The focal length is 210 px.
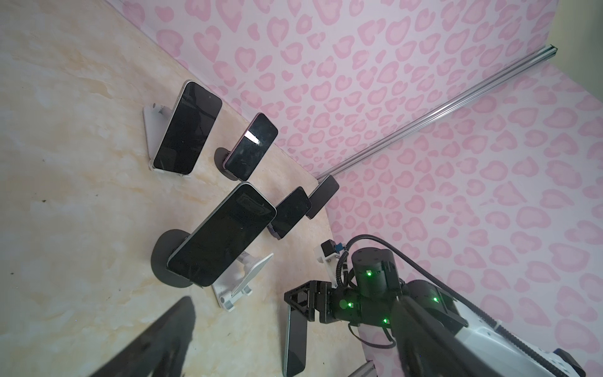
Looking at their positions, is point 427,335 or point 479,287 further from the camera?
point 479,287

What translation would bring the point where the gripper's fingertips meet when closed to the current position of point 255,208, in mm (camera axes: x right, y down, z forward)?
(-51, -25, 197)

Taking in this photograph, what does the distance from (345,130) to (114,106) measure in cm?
74.9

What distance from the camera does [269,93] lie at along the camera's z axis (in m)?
0.69

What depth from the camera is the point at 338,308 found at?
1.287 ft

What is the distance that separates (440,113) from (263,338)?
975mm

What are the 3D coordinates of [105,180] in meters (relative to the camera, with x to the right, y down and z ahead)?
(-0.260, -0.011, 0.293)

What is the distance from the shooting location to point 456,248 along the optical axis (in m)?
0.73

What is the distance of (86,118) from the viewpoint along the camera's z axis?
30.5 cm

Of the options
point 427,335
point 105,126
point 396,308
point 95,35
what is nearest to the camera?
point 427,335

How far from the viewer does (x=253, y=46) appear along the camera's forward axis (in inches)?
22.55

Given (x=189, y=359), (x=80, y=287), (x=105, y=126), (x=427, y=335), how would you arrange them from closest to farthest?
(x=427, y=335), (x=80, y=287), (x=189, y=359), (x=105, y=126)

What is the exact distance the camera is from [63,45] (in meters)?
0.32

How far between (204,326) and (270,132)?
0.38 meters

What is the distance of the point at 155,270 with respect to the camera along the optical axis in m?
0.30

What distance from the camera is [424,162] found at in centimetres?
86.9

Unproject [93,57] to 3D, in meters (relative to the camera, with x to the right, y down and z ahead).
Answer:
(-0.334, -0.206, 0.353)

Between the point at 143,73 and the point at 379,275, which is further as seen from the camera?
the point at 143,73

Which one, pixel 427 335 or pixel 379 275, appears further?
pixel 379 275

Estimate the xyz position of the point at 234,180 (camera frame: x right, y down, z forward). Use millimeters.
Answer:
(-147, -18, 525)

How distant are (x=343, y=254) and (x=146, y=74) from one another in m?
0.53

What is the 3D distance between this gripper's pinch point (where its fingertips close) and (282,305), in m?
0.44

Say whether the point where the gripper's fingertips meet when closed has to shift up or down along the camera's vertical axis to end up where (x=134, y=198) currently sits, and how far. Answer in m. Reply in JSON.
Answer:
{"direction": "up", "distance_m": 0.038}

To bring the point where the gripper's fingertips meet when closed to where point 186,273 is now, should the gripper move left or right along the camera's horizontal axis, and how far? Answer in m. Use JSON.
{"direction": "left", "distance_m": 0.142}

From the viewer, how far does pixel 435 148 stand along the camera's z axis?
0.86 m

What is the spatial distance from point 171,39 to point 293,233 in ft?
1.89

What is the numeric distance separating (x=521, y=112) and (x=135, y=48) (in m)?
1.15
